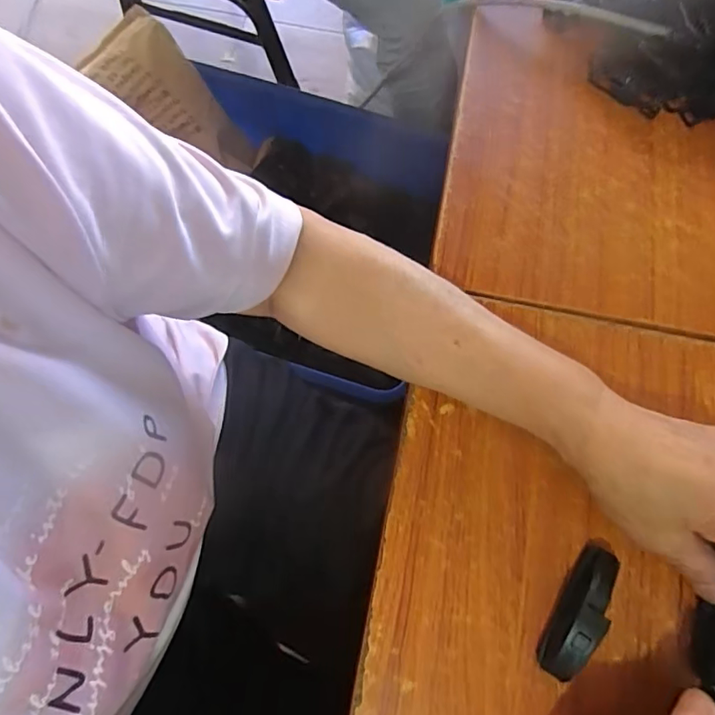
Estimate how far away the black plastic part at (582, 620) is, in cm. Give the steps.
Edge pixels: (609, 549), (555, 679)
Actual size ≈ 8.1 cm
Apparent size = √((609 − 555)² + (679 − 549)²) = 141 px
Focal length ≈ 520 px
Depth = focal length × actual size / apparent size = 520 × 8.1 / 141 = 29.9 cm
